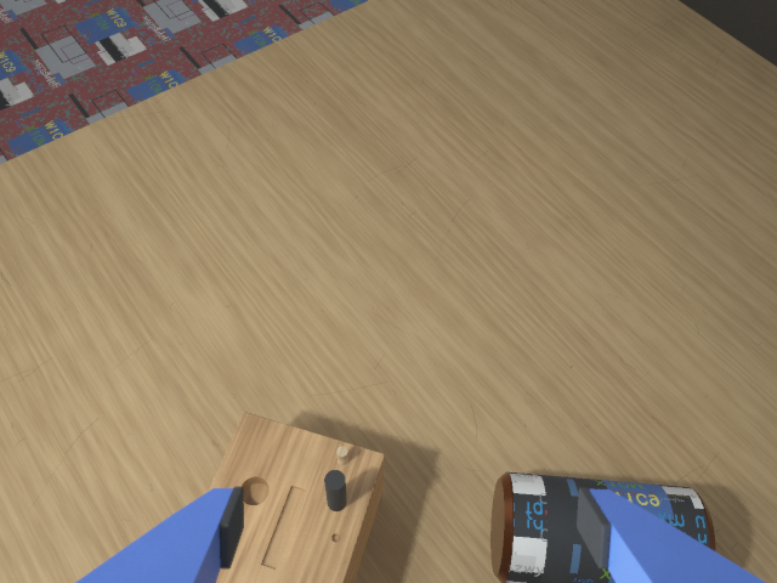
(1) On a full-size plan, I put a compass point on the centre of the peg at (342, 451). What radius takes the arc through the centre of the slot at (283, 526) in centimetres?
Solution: About 5.0 cm
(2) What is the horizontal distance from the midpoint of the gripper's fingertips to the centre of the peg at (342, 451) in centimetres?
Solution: About 11.9 cm
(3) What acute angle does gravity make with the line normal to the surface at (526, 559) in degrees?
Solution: About 48 degrees
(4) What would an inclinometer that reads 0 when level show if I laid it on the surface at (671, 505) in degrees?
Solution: About 21 degrees
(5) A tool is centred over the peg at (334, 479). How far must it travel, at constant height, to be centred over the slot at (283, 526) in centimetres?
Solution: About 3.3 cm
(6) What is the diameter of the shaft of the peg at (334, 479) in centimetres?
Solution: About 1.1 cm
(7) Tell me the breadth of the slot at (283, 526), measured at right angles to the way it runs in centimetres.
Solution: About 0.8 cm
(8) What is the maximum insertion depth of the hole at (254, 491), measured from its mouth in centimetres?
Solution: About 1.1 cm
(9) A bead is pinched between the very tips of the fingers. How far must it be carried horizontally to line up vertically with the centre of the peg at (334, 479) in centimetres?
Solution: About 9.5 cm
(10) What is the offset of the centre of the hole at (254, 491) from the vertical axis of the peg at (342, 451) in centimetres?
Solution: About 5.3 cm
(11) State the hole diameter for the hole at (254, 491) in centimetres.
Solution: About 1.7 cm
